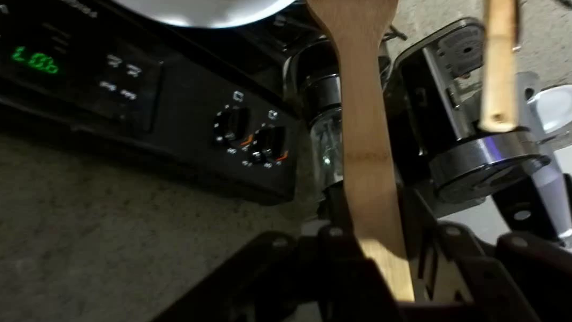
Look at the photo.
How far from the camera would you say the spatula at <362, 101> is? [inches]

7.3

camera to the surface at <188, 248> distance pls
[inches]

22.8

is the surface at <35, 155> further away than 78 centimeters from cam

nope

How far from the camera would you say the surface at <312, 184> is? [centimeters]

82.1

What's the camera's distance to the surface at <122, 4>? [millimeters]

455

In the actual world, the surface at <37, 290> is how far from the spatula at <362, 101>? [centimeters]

42.6

